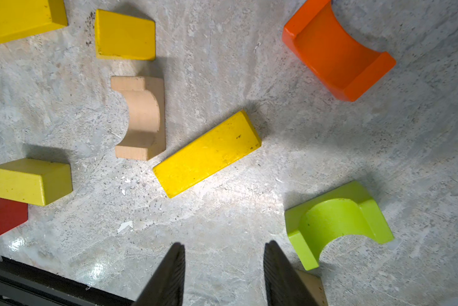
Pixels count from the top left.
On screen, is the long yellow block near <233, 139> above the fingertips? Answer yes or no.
Yes.
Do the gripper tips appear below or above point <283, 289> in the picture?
In the picture, the gripper tips are above point <283, 289>.
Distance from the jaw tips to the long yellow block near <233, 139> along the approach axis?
I'd say 3.1 inches.
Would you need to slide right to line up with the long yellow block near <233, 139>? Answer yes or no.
yes
